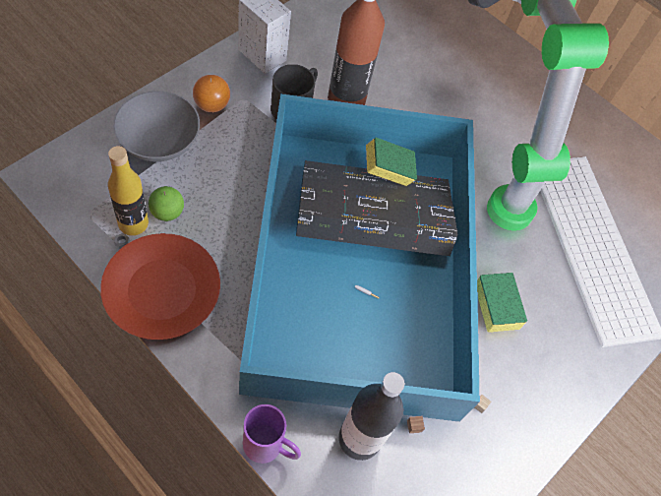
Q: How much distance separates the camera from the box @ (376, 210)?
[1] 1.39 m
[2] 0.83 m
A: 1
Q: The cube @ (415, 424) is how far from the box @ (376, 210)?
[1] 0.70 m
[2] 1.22 m
[3] 0.40 m
A: 3
Q: I'd like the distance from the camera to the sponge @ (390, 161).
[1] 1.42 m
[2] 2.88 m
A: 1
Q: What's the distance from my viewpoint to the bottle @ (126, 194)?
[1] 0.79 m
[2] 1.29 m
A: 2
Q: Tell me how far into the scene the cube @ (415, 424) sits, measured from the camera.
[1] 0.65 m
[2] 0.91 m
[3] 1.27 m
A: 3
Q: Taking depth into account, what's the distance between the sponge @ (390, 161) and the bottle @ (126, 194)?
[1] 0.51 m
[2] 1.47 m
[3] 0.86 m
A: 1
Q: In three-dimensional space, how far apart are the spot at pixel (556, 301) and the spot at pixel (349, 69)?
[1] 1.18 m
[2] 0.34 m
[3] 0.63 m
A: 3
Q: How far is the spot at pixel (556, 301) from where the picture was taken?
[1] 0.77 m
[2] 0.40 m
[3] 0.21 m
[4] 1.46 m
A: 4
